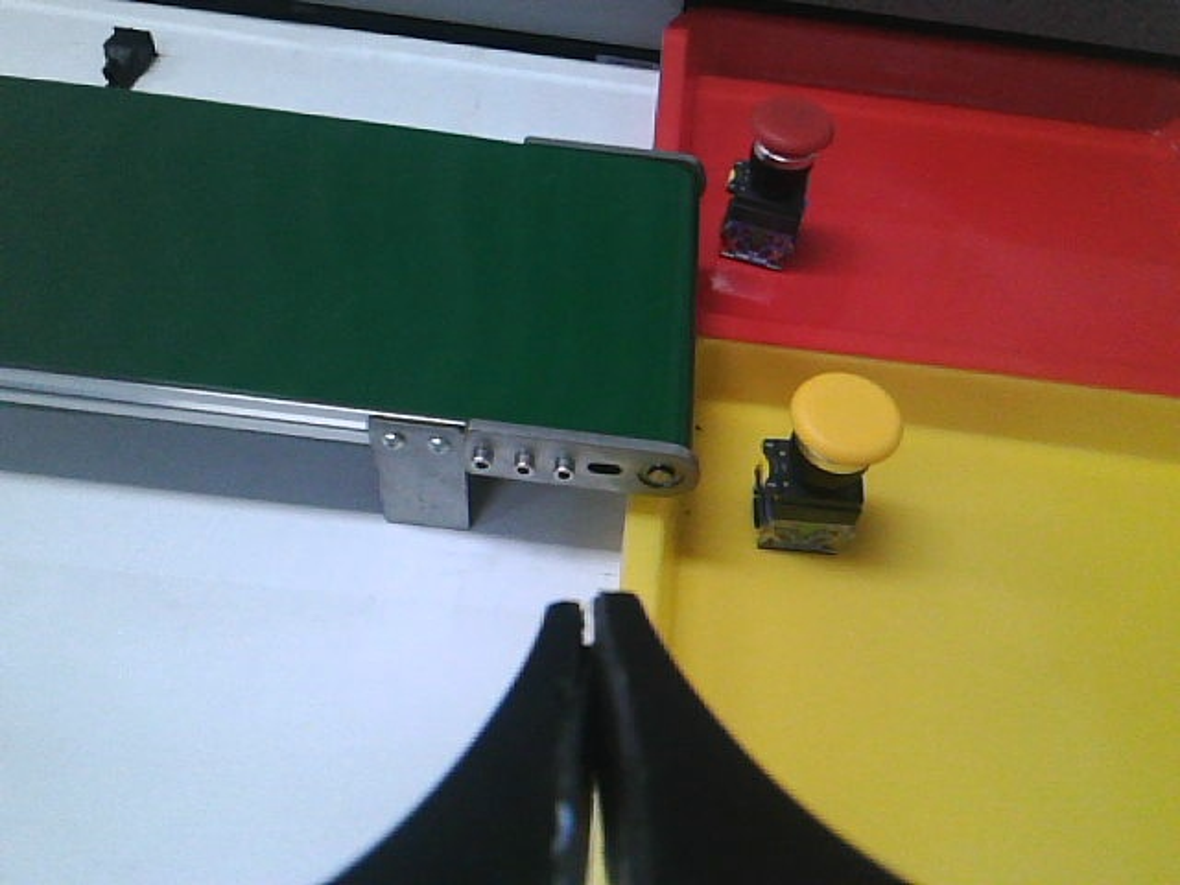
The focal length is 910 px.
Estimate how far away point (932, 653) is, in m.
0.341
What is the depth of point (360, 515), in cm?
36.1
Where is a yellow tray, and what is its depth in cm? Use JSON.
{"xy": [955, 683], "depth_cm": 33.5}
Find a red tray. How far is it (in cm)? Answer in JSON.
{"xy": [992, 222], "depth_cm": 48.8}
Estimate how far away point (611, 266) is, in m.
0.354
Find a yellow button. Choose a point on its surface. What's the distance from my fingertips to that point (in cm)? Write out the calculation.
Where the fingertips would meet: pixel (608, 669), depth ≈ 11.7 cm
Yellow button: pixel (845, 419), depth ≈ 30.9 cm
Forward = object depth - fingertip depth = 30.9 - 11.7 = 19.2 cm
Right of the fingertips ≈ 8.5 cm
Down from the fingertips ≈ -3.2 cm
Straight-line distance = sqrt(forward^2 + right^2 + down^2) = sqrt(19.2^2 + 8.5^2 + (-3.2)^2) = 21.2 cm
